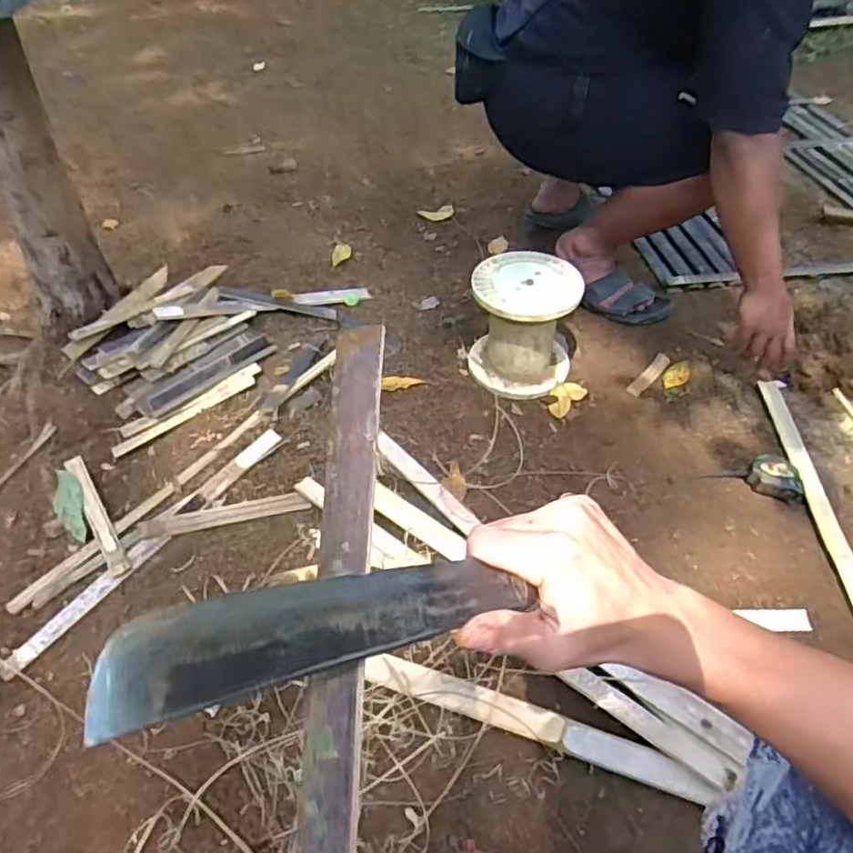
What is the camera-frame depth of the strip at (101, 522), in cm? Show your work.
Edge pixels: (71, 458), (122, 573)
True size across the line of sight ≈ 19.0 cm
Size in pixels = sqrt((122 - 71)^2 + (573 - 458)^2) = 126 px
Focal length ≈ 650 px
Distance from the camera = focal length * true size / size in pixels = 650 * 19.0 / 126 = 98.0 cm
